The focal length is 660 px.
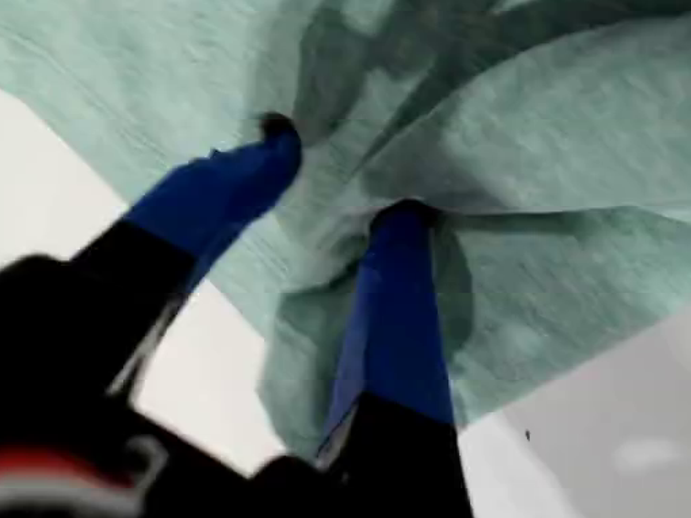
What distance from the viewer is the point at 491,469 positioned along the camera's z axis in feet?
0.60

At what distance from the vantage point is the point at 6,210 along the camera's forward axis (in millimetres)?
247

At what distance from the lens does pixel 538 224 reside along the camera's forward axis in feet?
0.42

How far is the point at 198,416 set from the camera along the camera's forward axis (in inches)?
9.88

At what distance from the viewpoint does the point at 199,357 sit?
23.2 centimetres

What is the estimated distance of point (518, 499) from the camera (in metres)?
0.18

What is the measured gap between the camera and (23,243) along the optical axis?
0.25 metres

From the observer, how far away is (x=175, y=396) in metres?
0.25

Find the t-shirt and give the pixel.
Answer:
[590, 87]
